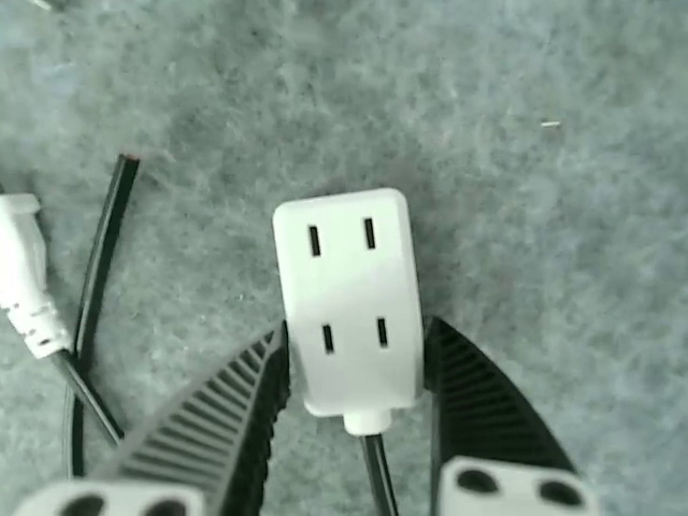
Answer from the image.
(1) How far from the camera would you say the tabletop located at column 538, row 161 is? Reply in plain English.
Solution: 12.2 centimeters, roughly.
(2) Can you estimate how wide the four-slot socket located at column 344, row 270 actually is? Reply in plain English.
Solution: About 2.9 centimeters across.
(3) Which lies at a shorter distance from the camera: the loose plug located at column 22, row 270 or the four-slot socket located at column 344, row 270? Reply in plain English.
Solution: the four-slot socket
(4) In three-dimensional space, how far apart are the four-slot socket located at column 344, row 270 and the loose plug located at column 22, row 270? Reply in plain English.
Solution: Close to 8.7 centimeters.
